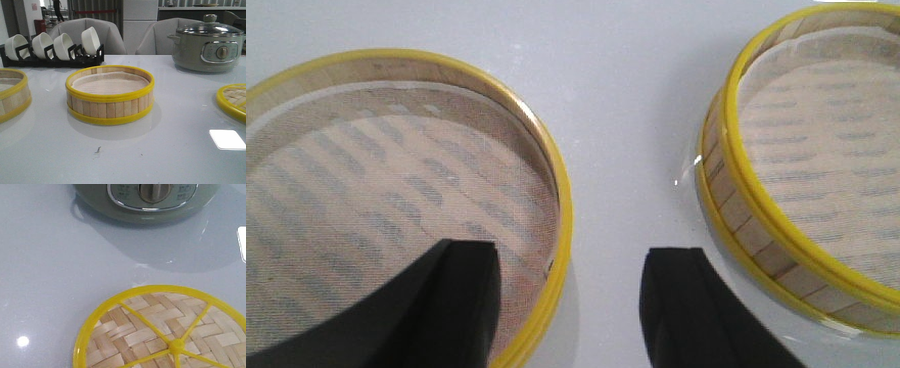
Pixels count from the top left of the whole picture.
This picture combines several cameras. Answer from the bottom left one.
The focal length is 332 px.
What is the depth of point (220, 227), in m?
0.522
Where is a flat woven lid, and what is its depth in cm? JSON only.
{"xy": [172, 364], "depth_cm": 34.8}
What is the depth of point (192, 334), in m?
0.371
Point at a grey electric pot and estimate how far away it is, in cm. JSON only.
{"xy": [153, 189], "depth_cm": 43.4}
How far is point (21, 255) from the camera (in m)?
0.485
